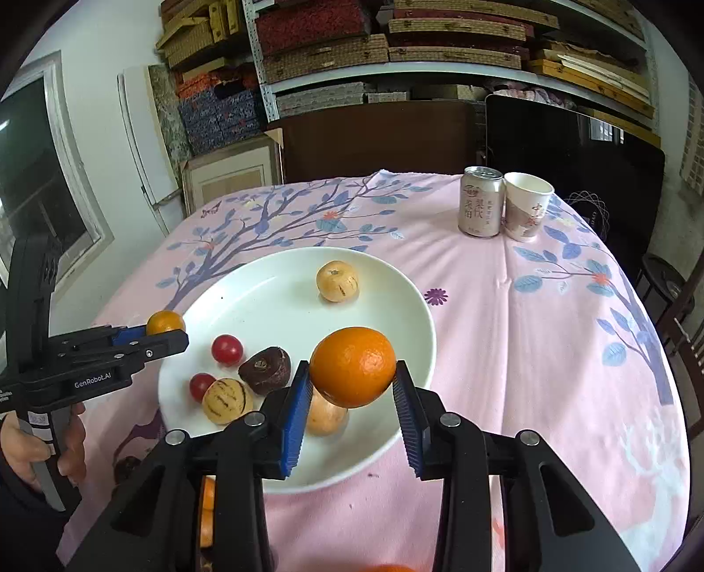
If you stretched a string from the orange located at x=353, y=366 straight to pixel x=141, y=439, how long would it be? Between the orange located at x=353, y=366 and pixel x=141, y=439, the distance is 26.3 cm.
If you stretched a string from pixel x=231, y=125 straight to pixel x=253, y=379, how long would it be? Between pixel x=231, y=125 and pixel x=253, y=379, the distance is 144.9 cm.
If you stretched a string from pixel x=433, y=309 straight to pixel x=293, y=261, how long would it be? Between pixel x=433, y=309 and pixel x=293, y=261, the distance is 16.7 cm.
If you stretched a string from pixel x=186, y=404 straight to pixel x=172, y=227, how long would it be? Between pixel x=186, y=404 and pixel x=172, y=227, the distance is 148.3 cm.
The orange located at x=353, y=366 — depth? The distance between the lens and the orange located at x=353, y=366 is 10.7 cm.
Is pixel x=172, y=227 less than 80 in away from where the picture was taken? yep
